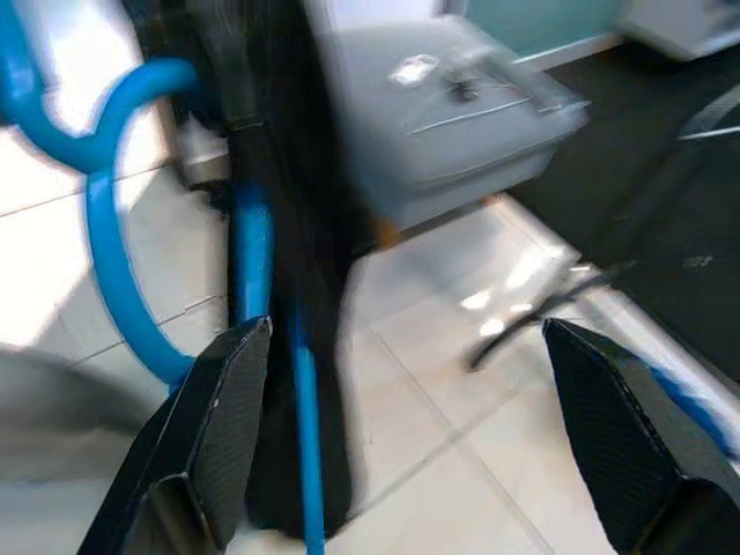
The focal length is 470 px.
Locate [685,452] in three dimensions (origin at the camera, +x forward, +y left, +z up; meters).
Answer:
(0.069, -0.046, -0.027)

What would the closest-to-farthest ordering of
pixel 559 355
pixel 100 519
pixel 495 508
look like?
pixel 100 519, pixel 559 355, pixel 495 508

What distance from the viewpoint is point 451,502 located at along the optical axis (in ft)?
2.674

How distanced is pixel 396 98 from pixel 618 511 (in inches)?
36.88

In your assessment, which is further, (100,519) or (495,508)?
(495,508)

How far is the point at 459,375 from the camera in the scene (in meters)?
0.947

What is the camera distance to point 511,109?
972 millimetres

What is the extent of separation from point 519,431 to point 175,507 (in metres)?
0.930

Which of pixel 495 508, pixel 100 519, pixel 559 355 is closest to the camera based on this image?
pixel 100 519

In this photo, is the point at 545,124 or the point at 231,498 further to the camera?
the point at 545,124

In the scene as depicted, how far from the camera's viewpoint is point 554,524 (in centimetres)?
81.6

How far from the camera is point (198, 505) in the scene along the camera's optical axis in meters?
0.069

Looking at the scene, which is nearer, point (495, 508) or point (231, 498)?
point (231, 498)

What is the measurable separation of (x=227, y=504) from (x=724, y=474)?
0.251ft

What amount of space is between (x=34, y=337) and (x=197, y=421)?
1021mm

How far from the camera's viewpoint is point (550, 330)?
0.381 ft

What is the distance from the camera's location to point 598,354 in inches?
3.56

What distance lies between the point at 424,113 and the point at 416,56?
0.212 meters

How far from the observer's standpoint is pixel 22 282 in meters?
0.964

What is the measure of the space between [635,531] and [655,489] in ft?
0.034

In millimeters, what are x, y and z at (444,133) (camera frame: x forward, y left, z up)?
(894, -141, 263)

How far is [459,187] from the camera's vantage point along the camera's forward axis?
3.109ft

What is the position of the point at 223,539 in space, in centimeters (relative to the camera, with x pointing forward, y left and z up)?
(7.7, 2.4, -4.4)
